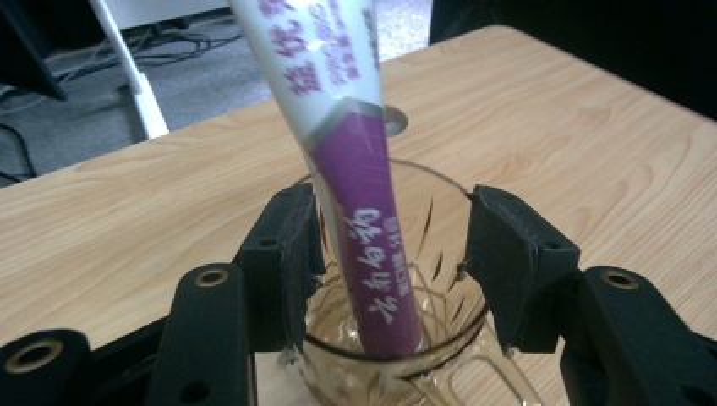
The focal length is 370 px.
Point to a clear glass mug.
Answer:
(443,254)

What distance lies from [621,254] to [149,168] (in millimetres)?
343

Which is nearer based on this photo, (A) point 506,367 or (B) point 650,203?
(A) point 506,367

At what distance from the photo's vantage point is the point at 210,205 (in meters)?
0.261

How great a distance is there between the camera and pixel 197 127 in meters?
0.321

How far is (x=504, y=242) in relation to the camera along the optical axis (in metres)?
0.086

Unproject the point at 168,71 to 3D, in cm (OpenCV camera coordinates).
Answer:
(-81.5, -56.3, 156.2)

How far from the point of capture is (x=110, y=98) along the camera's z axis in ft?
4.722

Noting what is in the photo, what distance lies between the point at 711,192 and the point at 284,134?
33.2cm

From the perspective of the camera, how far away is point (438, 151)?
0.300 metres

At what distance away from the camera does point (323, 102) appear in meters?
0.079

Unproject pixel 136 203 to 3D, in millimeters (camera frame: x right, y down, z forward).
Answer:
(-160, 0, 262)

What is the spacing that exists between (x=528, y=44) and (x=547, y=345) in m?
0.437

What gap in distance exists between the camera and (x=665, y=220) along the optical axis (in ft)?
0.832

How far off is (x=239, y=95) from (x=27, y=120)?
0.768 meters

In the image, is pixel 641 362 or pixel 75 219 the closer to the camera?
pixel 641 362

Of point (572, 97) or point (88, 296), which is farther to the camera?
point (572, 97)

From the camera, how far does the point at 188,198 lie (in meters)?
0.265
